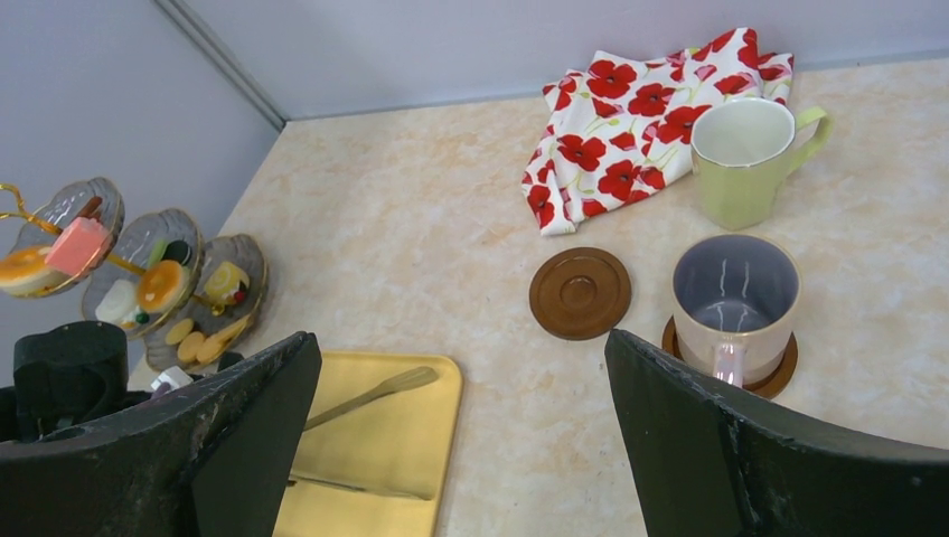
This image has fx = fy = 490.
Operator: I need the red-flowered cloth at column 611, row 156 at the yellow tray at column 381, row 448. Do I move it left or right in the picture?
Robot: Left.
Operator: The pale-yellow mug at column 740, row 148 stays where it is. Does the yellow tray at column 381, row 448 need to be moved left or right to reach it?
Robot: Right.
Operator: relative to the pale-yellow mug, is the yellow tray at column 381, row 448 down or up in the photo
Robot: Down.
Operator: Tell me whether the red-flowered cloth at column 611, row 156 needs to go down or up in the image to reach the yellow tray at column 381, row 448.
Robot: Down.
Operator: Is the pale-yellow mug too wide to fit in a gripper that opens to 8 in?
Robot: Nope.
